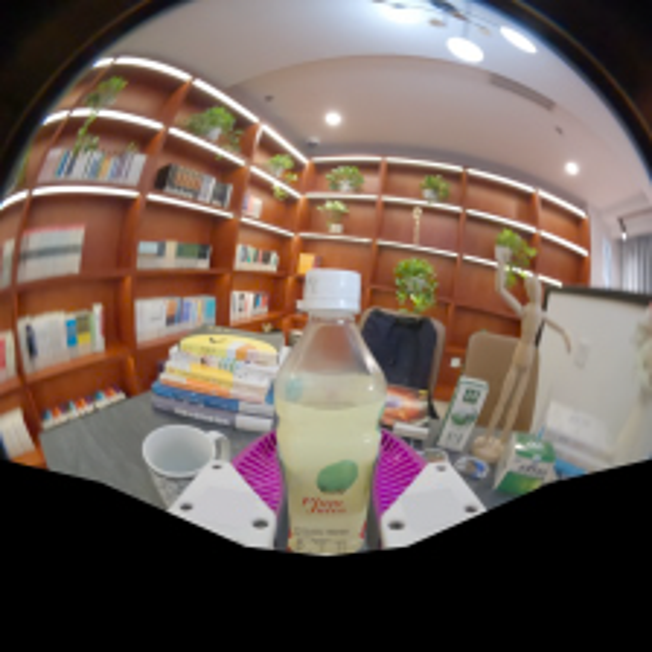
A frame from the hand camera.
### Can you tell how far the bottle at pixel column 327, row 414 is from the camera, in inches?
Roughly 3.7 in.

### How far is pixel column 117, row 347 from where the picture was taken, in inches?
Its depth is about 41.0 in.

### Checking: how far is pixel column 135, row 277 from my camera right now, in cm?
Looks like 102.4 cm.

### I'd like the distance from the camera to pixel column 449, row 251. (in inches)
79.7 in or so.

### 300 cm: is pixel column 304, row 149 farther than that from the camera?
no

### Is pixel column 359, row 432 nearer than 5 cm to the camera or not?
no

